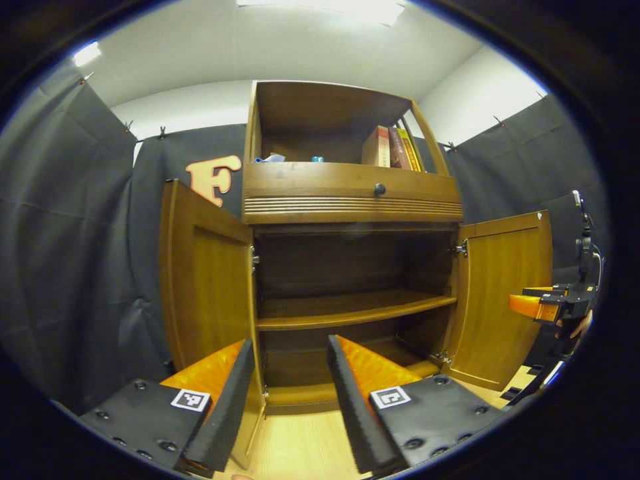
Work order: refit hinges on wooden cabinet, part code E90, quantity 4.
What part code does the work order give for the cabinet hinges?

E90

Check which of point (211, 115) and point (307, 205) is farther from the camera.

point (211, 115)

What depth does the camera see point (368, 265) at? In meters, please. Round it. Digits only.

0.82

The shoe cabinet @ (351, 200) is how far from the camera? In meters, please. Round it. Digits only.

0.44

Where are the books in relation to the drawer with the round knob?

The books stand in the open compartment above the drawer.

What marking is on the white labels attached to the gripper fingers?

Black-and-white square marker patterns

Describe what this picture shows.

A robot gripper faces a wooden cabinet with its two lower doors open, in a space lined with dark cloth.

